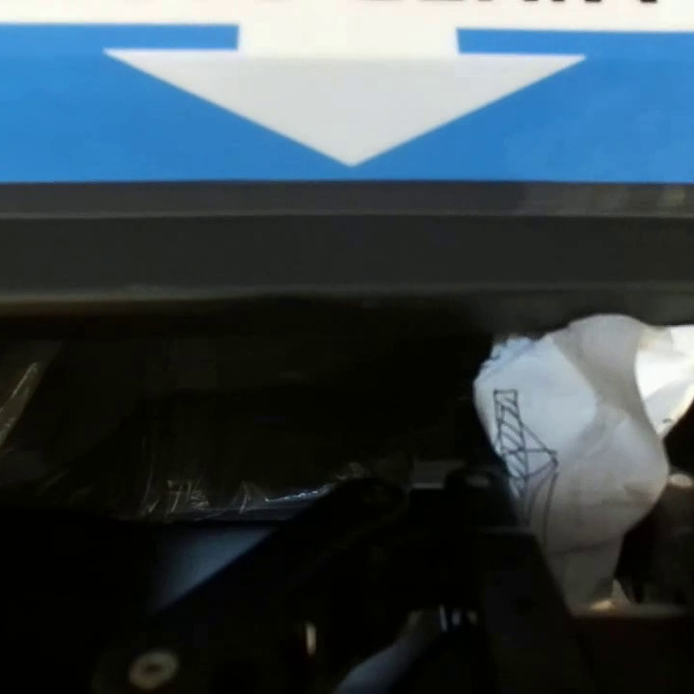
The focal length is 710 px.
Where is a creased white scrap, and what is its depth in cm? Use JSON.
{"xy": [609, 425], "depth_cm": 12.8}
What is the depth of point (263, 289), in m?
0.126
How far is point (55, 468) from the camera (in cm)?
35.9
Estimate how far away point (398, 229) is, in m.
0.130
